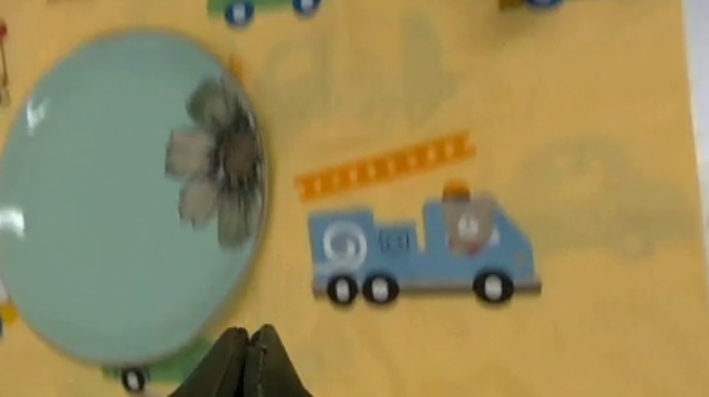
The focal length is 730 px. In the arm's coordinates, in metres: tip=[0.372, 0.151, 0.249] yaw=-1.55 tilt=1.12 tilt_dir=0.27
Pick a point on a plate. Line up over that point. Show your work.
Plate: at (130, 183)
Going straight down, the gripper lands at: (478, 363)
Offset right in the image ≈ -0.197 m
Offset up in the image ≈ 0.111 m
Image right, in the arm's axes = (cos(yaw), sin(yaw)) = (cos(-1.55), sin(-1.55)) = (0.021, -1.000)
Image up, in the arm's axes = (-sin(yaw), cos(yaw)) = (1.000, 0.021)
Move = offset right * image right + offset up * image up = -0.197 * (0.021, -1.000) + 0.111 * (1.000, 0.021) = (0.107, 0.199) m
Target = tip + move = (0.372, 0.151) + (0.107, 0.199) = (0.479, 0.350) m
Distance to move = sqrt(0.107^2 + 0.199^2) = 0.226 m
Lined up before the move (within 0.02 m)? 0.226 >= 0.02, so no
